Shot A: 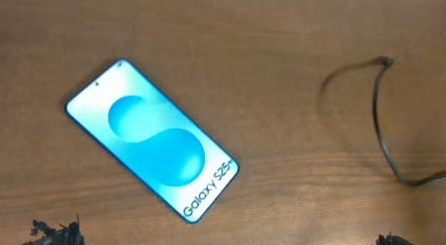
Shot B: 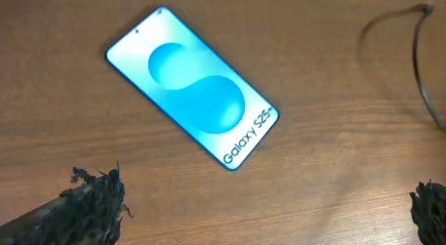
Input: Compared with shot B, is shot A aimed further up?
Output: yes
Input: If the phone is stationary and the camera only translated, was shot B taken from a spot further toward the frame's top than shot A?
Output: no
